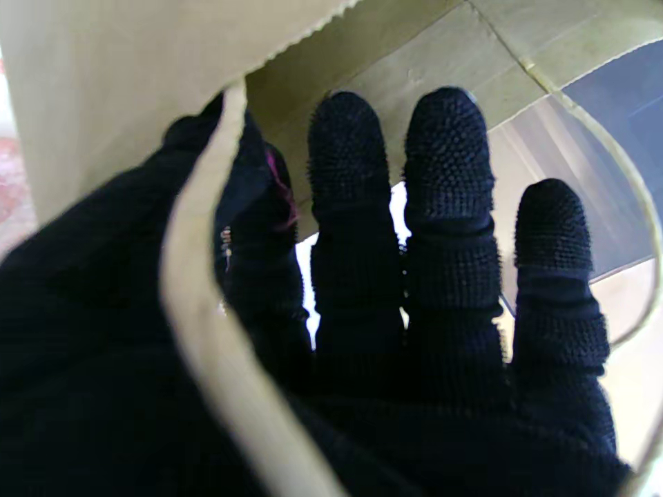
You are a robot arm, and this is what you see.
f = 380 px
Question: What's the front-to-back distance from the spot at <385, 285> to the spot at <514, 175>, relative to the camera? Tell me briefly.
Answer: Roughly 33.8 centimetres farther from the camera.

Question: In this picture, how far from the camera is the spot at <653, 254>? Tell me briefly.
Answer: The spot at <653, 254> sits about 38.2 centimetres away.

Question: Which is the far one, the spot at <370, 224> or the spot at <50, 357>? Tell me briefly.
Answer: The spot at <370, 224> is deeper.

